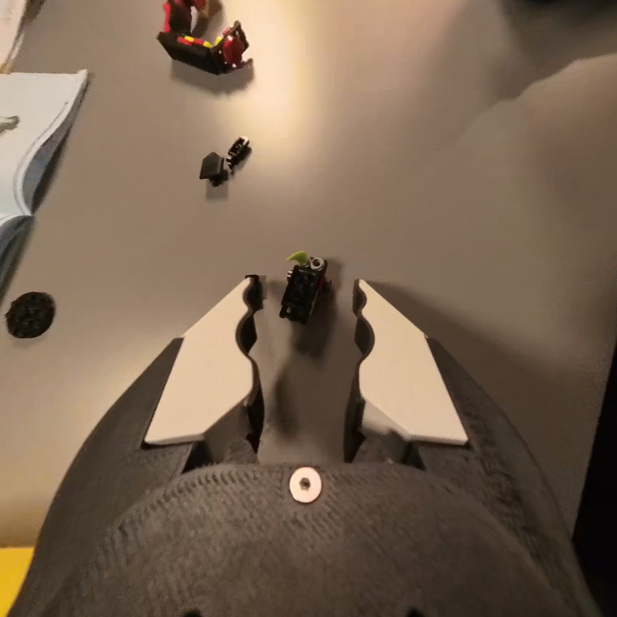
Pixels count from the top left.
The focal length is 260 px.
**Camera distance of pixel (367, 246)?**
Roughly 15.9 centimeters from the viewpoint.

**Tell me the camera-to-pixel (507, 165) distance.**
Depth: 15.8 centimeters.

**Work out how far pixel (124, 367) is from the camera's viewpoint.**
Estimated at 16.1 centimeters.

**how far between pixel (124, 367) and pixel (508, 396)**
~21.9 centimeters

